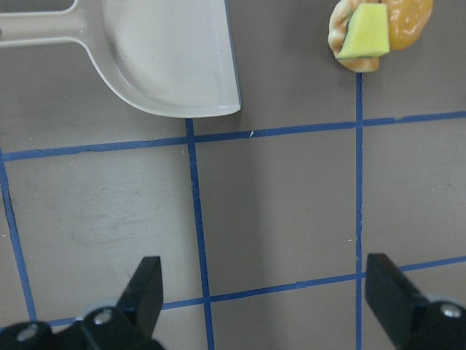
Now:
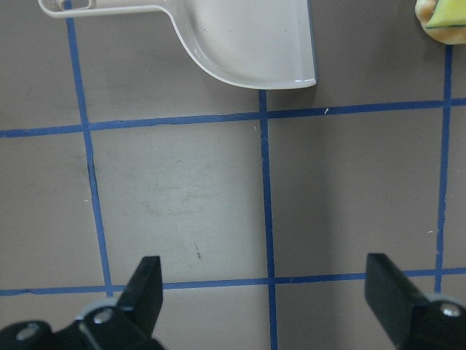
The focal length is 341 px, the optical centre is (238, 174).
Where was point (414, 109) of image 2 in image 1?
[331, 130]
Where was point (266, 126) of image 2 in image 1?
[194, 150]
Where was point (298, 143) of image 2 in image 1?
[226, 165]
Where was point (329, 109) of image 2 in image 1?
[254, 131]
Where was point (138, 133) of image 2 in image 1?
[59, 162]
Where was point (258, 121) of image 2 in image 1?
[185, 145]
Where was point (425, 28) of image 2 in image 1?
[337, 58]
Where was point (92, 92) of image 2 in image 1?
[4, 121]
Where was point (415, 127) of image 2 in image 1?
[332, 147]
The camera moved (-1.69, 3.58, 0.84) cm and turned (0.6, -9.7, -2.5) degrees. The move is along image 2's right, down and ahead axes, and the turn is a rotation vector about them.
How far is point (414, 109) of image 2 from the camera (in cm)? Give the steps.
Same point in image 1: (331, 130)
Lens distortion: small
Without the rotation = (331, 130) rotated by (-0.6, 9.7, 2.5) degrees = (398, 137)
Shift in y = 137 - 109 = 28 px
Pixels from centre = 137 - 174 = -37 px
Depth = (focal length · move down - pixels from centre · move ahead) / shift = (341 · 3.58 - (-37) · 0.84) / 28 = (1220.78 - (-31.08)) / 28 = 1251.86 / 28 = 44.7 cm
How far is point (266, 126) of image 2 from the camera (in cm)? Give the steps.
Same point in image 1: (194, 150)
Lens distortion: small
Without the rotation = (194, 150) rotated by (-0.6, 9.7, 2.5) degrees = (253, 153)
Shift in y = 153 - 126 = 27 px
Pixels from centre = 153 - 174 = -21 px
Depth = (focal length · move down - pixels from centre · move ahead) / shift = (341 · 3.58 - (-21) · 0.84) / 27 = (1220.78 - (-17.64)) / 27 = 1238.42 / 27 = 45.9 cm
